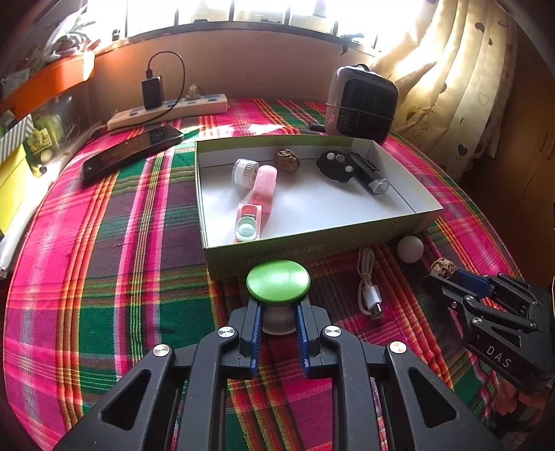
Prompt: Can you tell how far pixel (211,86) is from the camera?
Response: I'd say 42.7 cm.

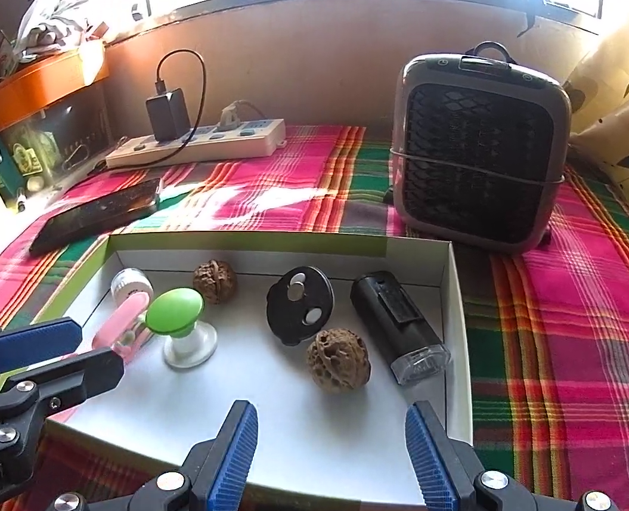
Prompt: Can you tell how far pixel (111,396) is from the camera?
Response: I'd say 17.3 cm.

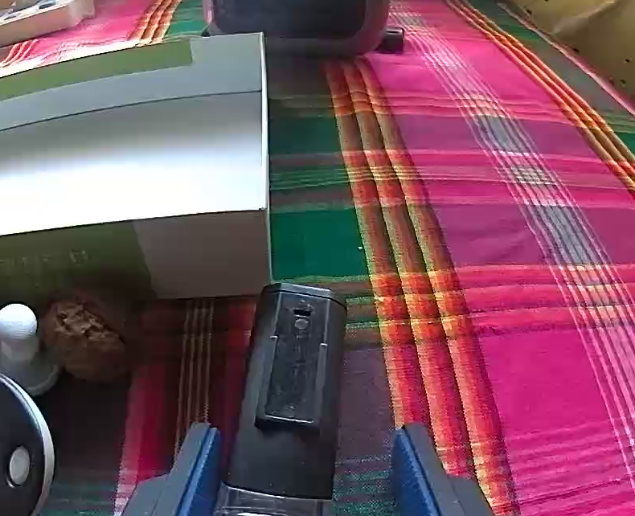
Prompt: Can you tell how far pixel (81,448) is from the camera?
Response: I'd say 12.0 cm.

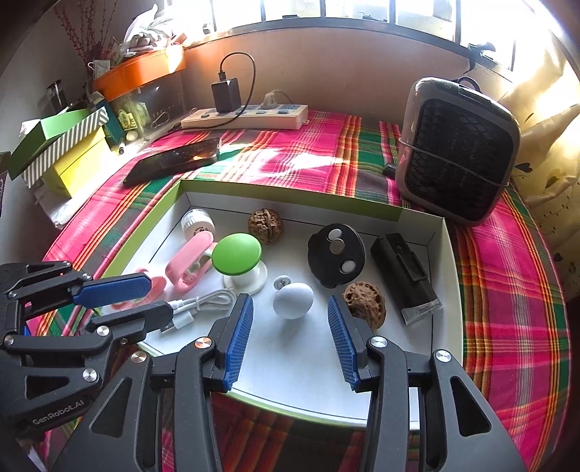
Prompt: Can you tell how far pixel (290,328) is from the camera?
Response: I'd say 13.7 cm.

